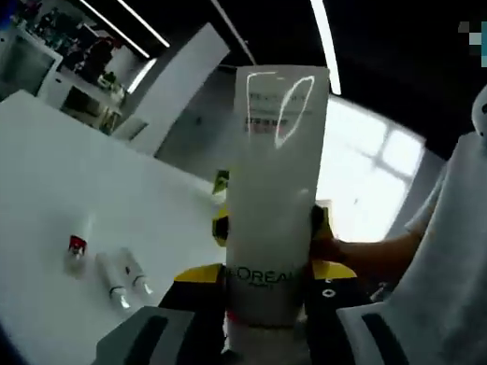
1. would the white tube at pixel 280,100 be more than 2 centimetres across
Yep.
